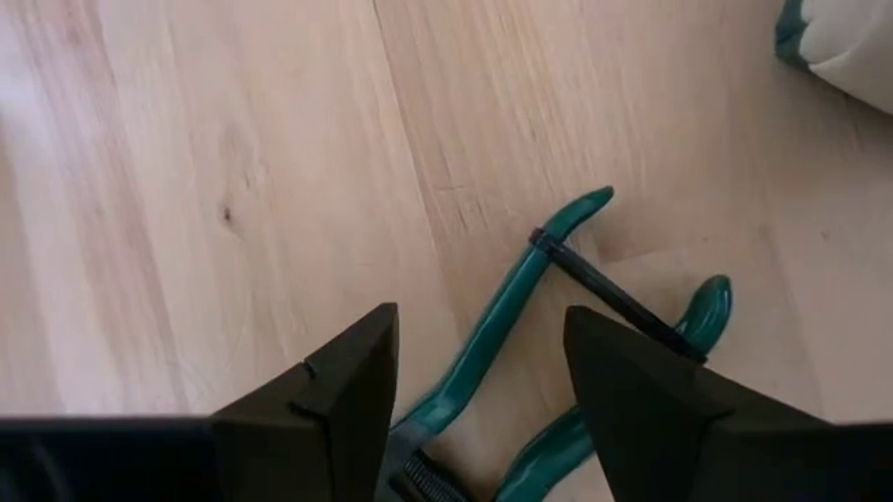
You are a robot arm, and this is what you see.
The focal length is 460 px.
(1) left or right of the gripper, the green-handled pruner at (x=413, y=480)?
A) left
B) right
Solution: A
